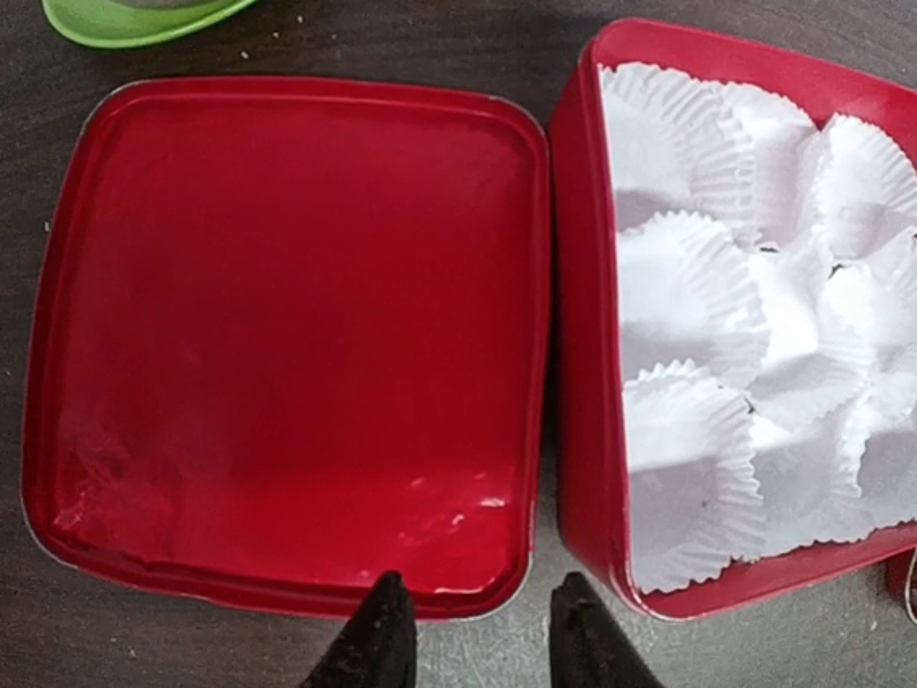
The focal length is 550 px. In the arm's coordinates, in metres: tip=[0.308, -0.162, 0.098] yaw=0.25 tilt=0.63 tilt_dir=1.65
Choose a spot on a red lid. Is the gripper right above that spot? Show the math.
Red lid: at (291, 323)
Where the gripper would land: (451, 519)
Error right in the image ≈ -0.056 m
Error up in the image ≈ 0.066 m
Image right, in the arm's axes = (cos(yaw), sin(yaw)) = (cos(0.25), sin(0.25)) = (0.969, 0.247)
Image up, in the arm's axes = (-sin(yaw), cos(yaw)) = (-0.247, 0.969)
Move = error right × image right + error up × image up = -0.056 × (0.969, 0.247) + 0.066 × (-0.247, 0.969) = (-0.071, 0.050) m
Goal = tip + move = (0.308, -0.162) + (-0.071, 0.050) = (0.237, -0.112) m
Distance to move = √((-0.071)² + 0.050²) = 0.087 m
Lined up (within 0.02 m)? 0.087 ≥ 0.02, so no
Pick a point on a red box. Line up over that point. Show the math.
Red box: at (825, 88)
Where the gripper would land: (451, 519)
Error right in the image ≈ 0.148 m
Error up in the image ≈ 0.162 m
Image right, in the arm's axes = (cos(yaw), sin(yaw)) = (cos(0.25), sin(0.25)) = (0.969, 0.247)
Image up, in the arm's axes = (-sin(yaw), cos(yaw)) = (-0.247, 0.969)
Move = error right × image right + error up × image up = 0.148 × (0.969, 0.247) + 0.162 × (-0.247, 0.969) = (0.103, 0.194) m
Goal = tip + move = (0.308, -0.162) + (0.103, 0.194) = (0.411, 0.032) m
Distance to move = √(0.103² + 0.194²) = 0.220 m
Already lined up (within 0.02 m)? 0.220 ≥ 0.02, so no
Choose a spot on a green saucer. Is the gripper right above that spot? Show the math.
Green saucer: at (93, 21)
Where the gripper would land: (451, 519)
Error right in the image ≈ -0.163 m
Error up in the image ≈ 0.192 m
Image right, in the arm's axes = (cos(yaw), sin(yaw)) = (cos(0.25), sin(0.25)) = (0.969, 0.247)
Image up, in the arm's axes = (-sin(yaw), cos(yaw)) = (-0.247, 0.969)
Move = error right × image right + error up × image up = -0.163 × (0.969, 0.247) + 0.192 × (-0.247, 0.969) = (-0.205, 0.146) m
Goal = tip + move = (0.308, -0.162) + (-0.205, 0.146) = (0.103, -0.016) m
Distance to move = √((-0.205)² + 0.146²) = 0.252 m
Lined up (within 0.02 m)? 0.252 ≥ 0.02, so no
